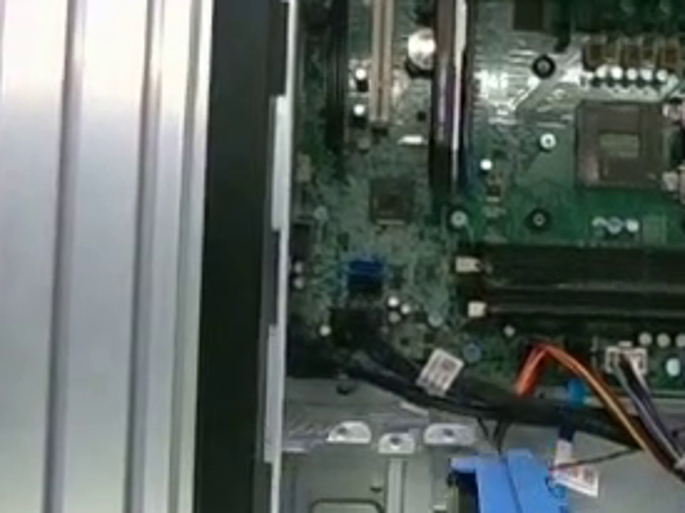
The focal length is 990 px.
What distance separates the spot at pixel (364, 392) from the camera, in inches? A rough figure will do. 19
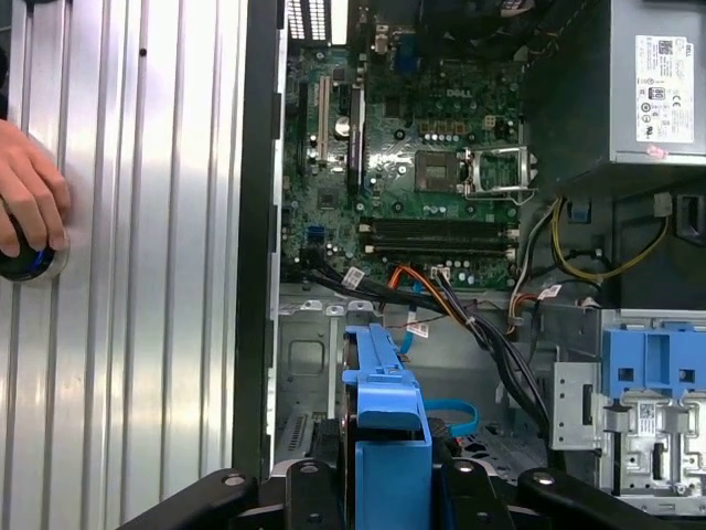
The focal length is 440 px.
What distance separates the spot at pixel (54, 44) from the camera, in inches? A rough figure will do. 18
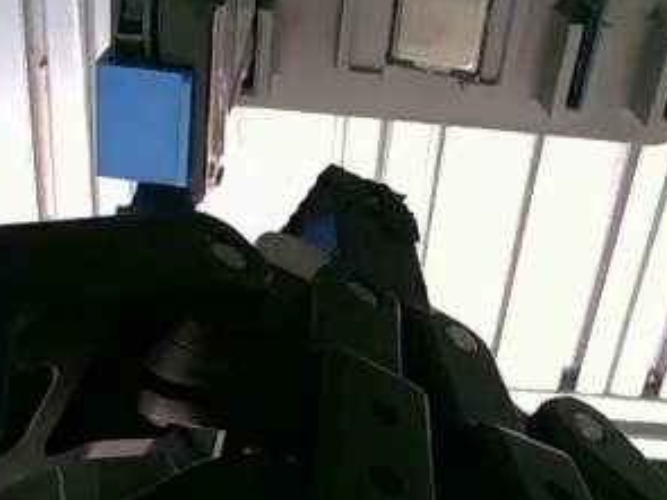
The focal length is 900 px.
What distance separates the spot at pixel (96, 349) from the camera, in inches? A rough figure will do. 4
